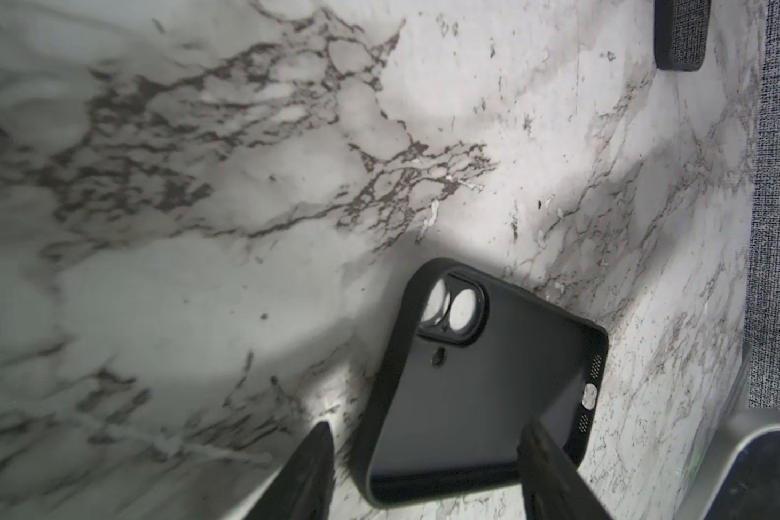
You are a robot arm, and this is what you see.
Looking down the gripper's axis, how far ahead of the tips is the black phone case at (462, 388) (centimeters)? Just the number.
3.7
What lateral offset do the fingertips have to make up to be aligned with the black phone case at (462, 388) (centimeters)?
right 1.6
